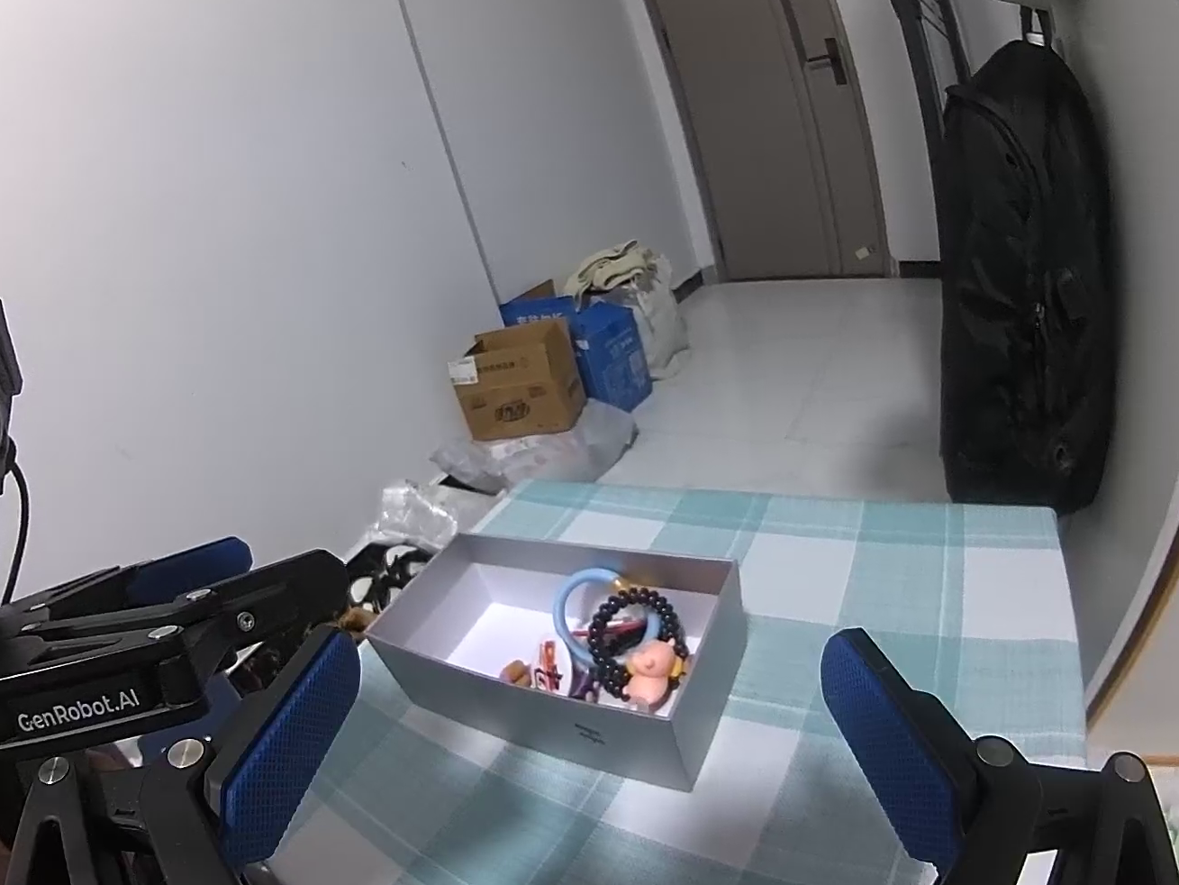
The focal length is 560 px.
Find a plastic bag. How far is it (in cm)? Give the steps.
Position in the image: (580, 452)
Opposite edges: (458, 479), (635, 428)
Apparent span = √((635 - 458)² + (479 - 428)²) = 184 px
Actual span ≈ 44.9 cm
Distance from the camera = focal length × actual span / apparent span = 560 × 44.9 / 184 = 136.7 cm
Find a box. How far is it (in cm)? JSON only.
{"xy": [476, 611], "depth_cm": 35.9}
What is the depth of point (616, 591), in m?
0.31
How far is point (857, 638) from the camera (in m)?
0.10
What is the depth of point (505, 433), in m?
1.31
